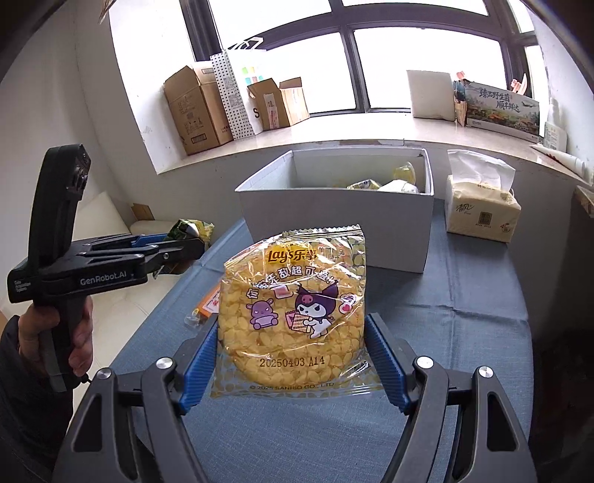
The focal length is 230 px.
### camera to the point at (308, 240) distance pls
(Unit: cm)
12.5 cm

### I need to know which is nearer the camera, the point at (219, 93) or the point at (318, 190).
the point at (318, 190)

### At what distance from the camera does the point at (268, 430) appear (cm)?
17.9 cm

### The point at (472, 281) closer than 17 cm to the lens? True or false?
false

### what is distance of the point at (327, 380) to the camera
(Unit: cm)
8.9 cm

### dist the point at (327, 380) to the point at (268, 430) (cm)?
15.4 cm

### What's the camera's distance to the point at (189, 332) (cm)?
30.0 cm

